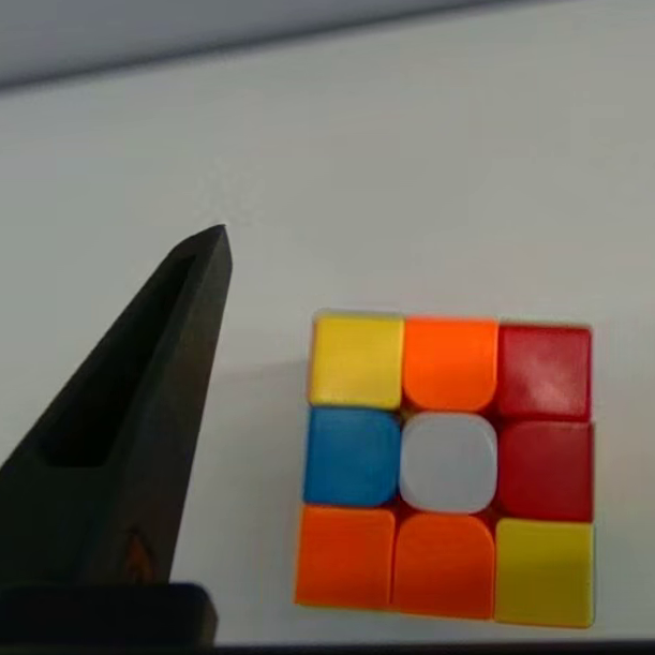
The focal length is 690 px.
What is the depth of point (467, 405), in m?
0.143
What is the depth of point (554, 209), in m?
0.214
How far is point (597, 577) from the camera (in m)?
0.187
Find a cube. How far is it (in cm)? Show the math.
Pixel: (545, 549)
Edge pixels: (497, 571), (593, 573)
Size in pixels = sqrt((593 - 497)**2 + (573 - 571)**2) = 96 px
Actual size ~ 1.9 cm
Distance from the camera = focal length * actual size / size in pixels = 690 * 1.9 / 96 = 13.7 cm
